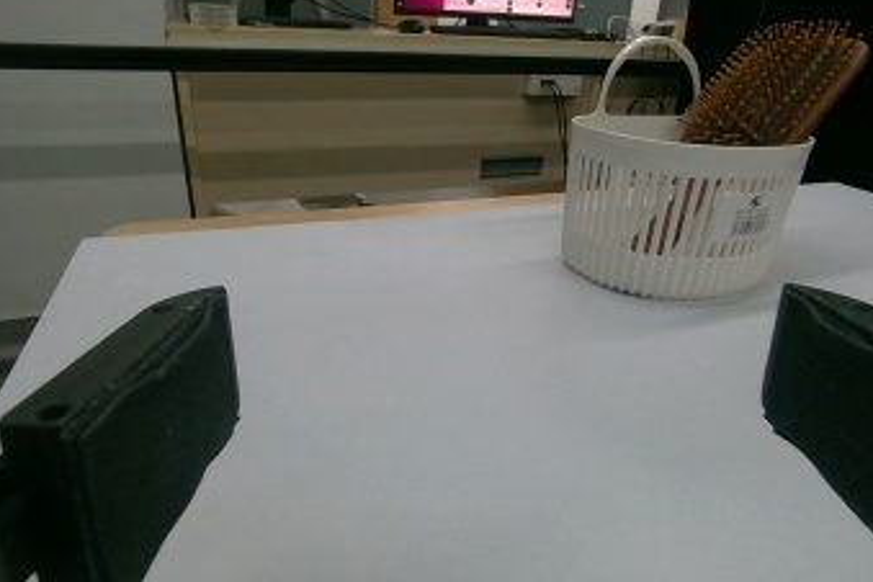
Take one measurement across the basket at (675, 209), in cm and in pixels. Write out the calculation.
Real span: about 14.3 cm
Edge pixels: (571, 137), (784, 215)
Apparent span = sqrt((784 - 571)^2 + (215 - 137)^2) = 227 px
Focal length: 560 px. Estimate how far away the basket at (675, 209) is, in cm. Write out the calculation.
Distance from the camera = focal length * real span / apparent span = 560 * 14.3 / 227 = 35.3 cm
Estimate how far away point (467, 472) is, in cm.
21.6
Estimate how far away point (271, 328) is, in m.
0.31
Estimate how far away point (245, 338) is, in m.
0.30
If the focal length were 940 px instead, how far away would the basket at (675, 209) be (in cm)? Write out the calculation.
Distance from the camera = focal length * real span / apparent span = 940 * 14.3 / 227 = 59.2 cm
